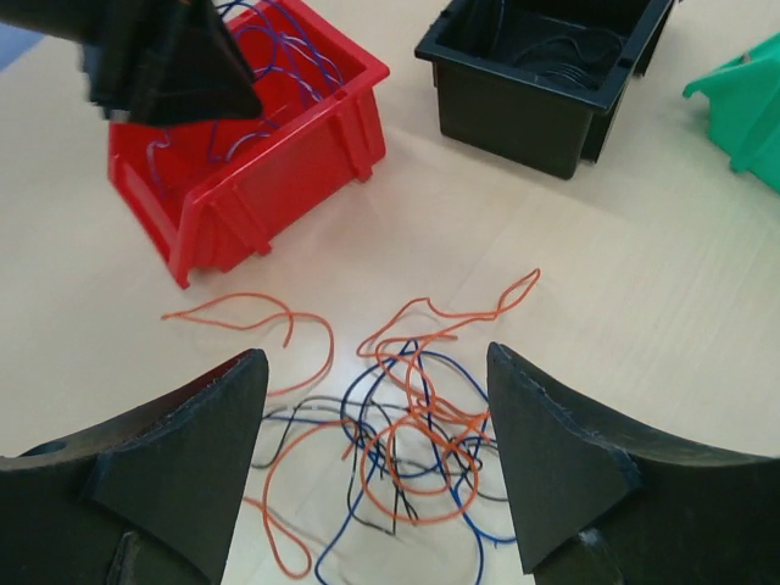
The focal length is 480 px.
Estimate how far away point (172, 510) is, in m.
0.085
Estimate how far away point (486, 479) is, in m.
0.256
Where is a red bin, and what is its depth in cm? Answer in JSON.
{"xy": [212, 194], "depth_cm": 26.3}
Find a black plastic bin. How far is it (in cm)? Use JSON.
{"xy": [540, 61], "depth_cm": 37.1}
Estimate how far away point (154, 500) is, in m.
0.079
